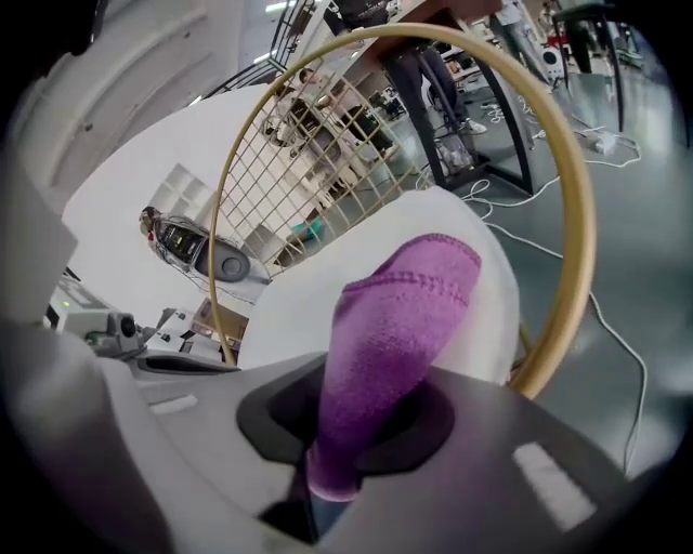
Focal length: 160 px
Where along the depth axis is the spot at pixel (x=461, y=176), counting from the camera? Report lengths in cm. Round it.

The spot at pixel (x=461, y=176) sits about 67 centimetres away.

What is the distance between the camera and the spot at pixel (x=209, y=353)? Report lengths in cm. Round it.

Around 127 centimetres.

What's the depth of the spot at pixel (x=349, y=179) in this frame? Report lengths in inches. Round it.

Around 74 inches.

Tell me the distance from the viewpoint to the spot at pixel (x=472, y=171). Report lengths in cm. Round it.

It's roughly 64 centimetres from the lens.

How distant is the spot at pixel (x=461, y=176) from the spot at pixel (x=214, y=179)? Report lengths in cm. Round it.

Estimated: 238 centimetres.

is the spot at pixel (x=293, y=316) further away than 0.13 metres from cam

Yep

